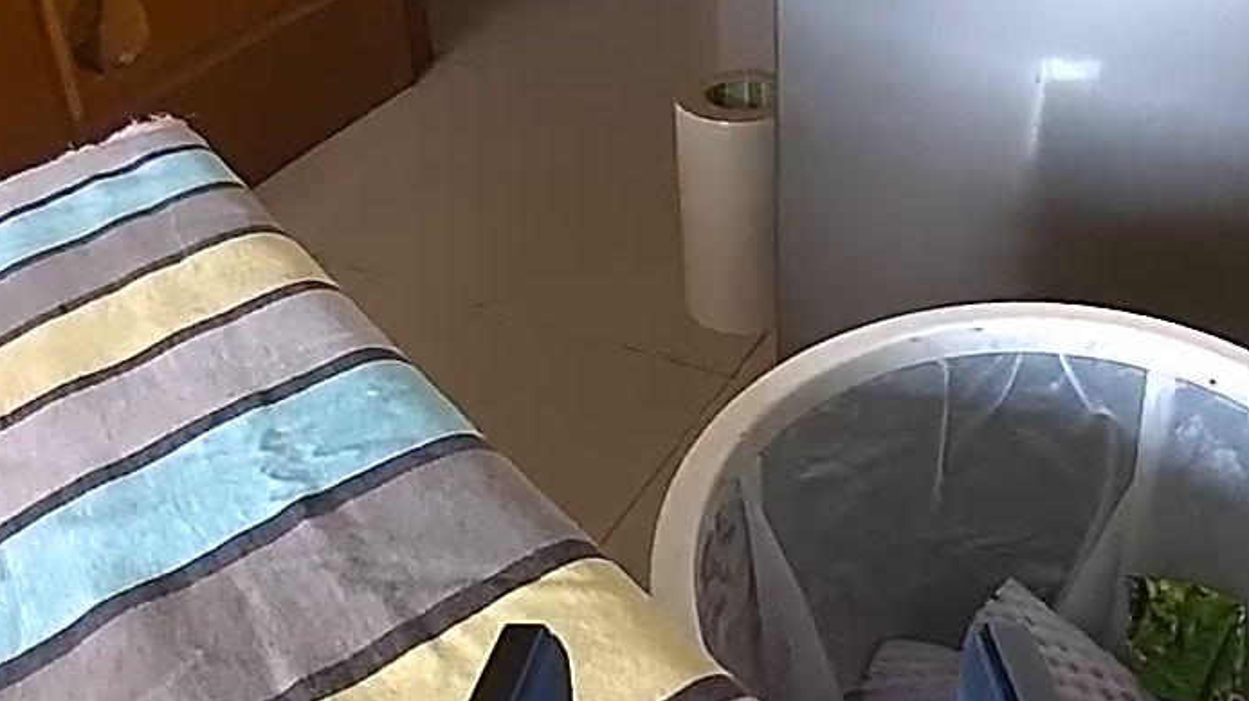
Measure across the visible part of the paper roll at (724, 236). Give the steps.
True span ≈ 26.8 cm
Endpoints: (724, 76), (724, 332)
Span in the image = 332 − 76 = 256 px
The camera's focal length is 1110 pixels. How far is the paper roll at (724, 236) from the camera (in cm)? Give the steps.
Depth = focal length × true span / span in the image = 1110 × 26.8 / 256 = 116.2 cm
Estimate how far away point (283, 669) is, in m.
0.22
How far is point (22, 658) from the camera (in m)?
0.22
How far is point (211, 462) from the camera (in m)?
0.27
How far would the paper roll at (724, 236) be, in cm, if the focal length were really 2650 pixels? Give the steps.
Depth = focal length × true span / span in the image = 2650 × 26.8 / 256 = 277.4 cm
